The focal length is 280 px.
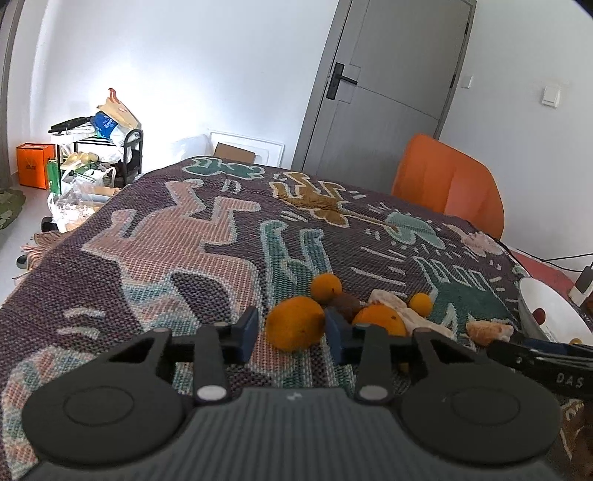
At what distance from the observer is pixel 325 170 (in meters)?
1.694

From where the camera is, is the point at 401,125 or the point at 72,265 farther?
the point at 401,125

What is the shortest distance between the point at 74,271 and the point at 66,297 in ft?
0.092

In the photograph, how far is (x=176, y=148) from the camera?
147.8 cm

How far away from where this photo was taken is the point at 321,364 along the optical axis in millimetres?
170

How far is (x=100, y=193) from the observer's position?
98.7cm

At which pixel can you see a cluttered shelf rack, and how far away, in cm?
(107, 148), 130.9 cm

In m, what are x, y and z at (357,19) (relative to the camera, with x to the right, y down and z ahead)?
(0.371, -1.346, 1.175)

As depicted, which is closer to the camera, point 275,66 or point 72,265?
point 72,265

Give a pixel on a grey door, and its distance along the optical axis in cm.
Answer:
(389, 85), 140.4 cm

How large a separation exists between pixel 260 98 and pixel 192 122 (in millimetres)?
441

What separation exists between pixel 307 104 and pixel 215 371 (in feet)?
5.451

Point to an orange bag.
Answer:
[35,165]

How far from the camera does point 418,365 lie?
0.076m

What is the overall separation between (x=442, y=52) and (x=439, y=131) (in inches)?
22.35

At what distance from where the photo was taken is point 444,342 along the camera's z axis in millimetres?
83

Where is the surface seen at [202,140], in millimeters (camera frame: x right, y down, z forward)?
(-521, -611, 1431)

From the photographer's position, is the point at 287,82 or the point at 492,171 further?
the point at 287,82

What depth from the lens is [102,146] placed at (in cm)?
131.3

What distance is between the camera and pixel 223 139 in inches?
61.23
